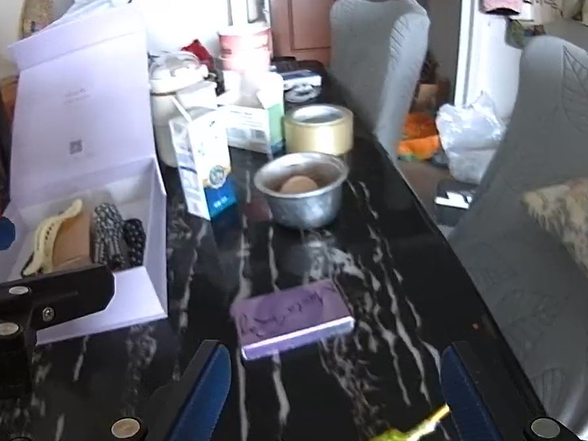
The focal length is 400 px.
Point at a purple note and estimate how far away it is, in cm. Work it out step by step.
Position in the image: (280, 320)
Edge pixels: (238, 332), (346, 305)
Size in pixels = sqrt((346 - 238)**2 + (332 - 305)**2) = 111 px
Physical size ~ 9.0 cm
Distance = focal length * physical size / size in pixels = 400 * 9.0 / 111 = 32.4 cm
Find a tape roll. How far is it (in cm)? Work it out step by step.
Position in the image: (313, 126)
Edge pixels: (283, 129), (352, 129)
Size in pixels = 352 - 283 = 69 px
Physical size ~ 10.0 cm
Distance = focal length * physical size / size in pixels = 400 * 10.0 / 69 = 58.0 cm
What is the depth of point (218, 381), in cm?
10.4
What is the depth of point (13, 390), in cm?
7.7
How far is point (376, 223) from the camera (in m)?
0.443
